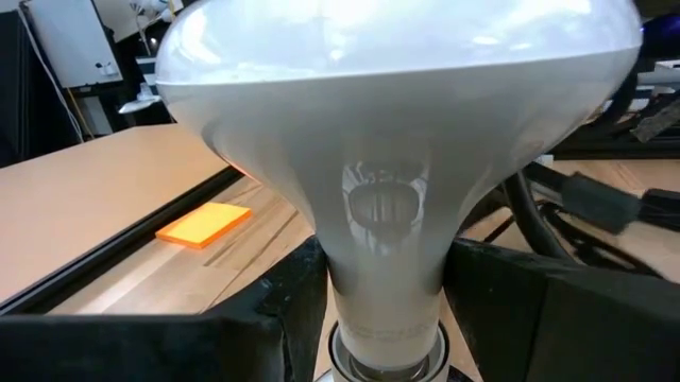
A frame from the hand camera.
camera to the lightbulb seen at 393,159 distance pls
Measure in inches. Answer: 2.6 in
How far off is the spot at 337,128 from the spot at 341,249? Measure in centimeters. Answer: 4.0 cm
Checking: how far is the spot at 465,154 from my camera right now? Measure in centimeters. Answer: 6.4 cm
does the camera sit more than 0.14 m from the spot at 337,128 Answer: nope
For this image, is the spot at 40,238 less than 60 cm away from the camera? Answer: yep
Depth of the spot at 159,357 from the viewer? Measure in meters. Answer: 0.037 m
